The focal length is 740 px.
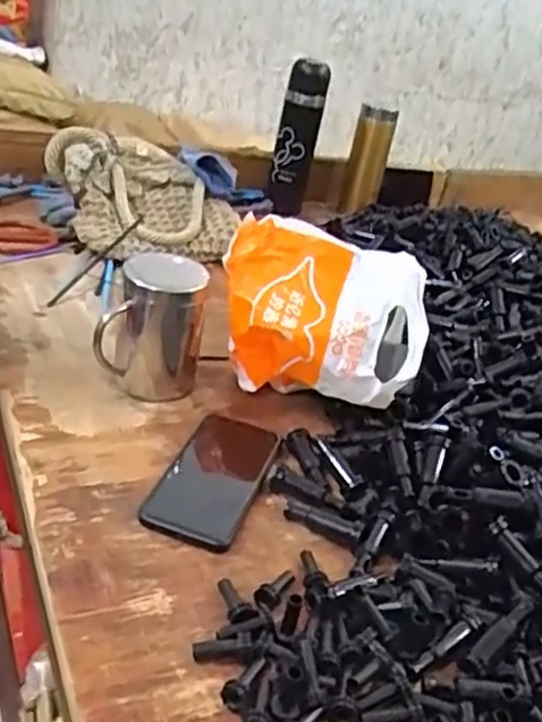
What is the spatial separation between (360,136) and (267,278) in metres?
0.588

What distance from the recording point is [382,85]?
9.054ft

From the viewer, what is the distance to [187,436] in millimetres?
666

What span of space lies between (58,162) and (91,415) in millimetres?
480

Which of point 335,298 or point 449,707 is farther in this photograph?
point 335,298

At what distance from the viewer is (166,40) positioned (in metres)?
2.469

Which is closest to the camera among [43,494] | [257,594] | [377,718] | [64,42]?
[377,718]

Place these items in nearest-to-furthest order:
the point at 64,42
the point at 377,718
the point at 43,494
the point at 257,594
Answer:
the point at 377,718 → the point at 257,594 → the point at 43,494 → the point at 64,42

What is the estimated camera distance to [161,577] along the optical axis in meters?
0.523

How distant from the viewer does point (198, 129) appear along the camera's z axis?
258.7 cm

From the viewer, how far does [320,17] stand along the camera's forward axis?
2584 mm

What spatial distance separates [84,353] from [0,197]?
0.404 m

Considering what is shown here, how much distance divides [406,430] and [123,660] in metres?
0.315

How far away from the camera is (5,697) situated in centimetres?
104.6

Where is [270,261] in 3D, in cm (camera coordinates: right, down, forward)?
(-0.1, -9.3, 69.9)

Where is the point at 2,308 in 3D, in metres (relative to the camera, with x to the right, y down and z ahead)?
(-0.286, -0.055, 0.795)

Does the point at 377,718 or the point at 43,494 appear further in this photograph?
the point at 43,494

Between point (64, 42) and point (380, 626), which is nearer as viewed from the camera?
point (380, 626)

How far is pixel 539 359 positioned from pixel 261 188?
57.7 cm

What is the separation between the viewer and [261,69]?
103.55 inches

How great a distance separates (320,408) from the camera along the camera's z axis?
74.7 centimetres

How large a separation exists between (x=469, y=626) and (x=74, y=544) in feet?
0.936

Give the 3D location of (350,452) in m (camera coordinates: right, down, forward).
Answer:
(0.072, 0.083, 0.668)
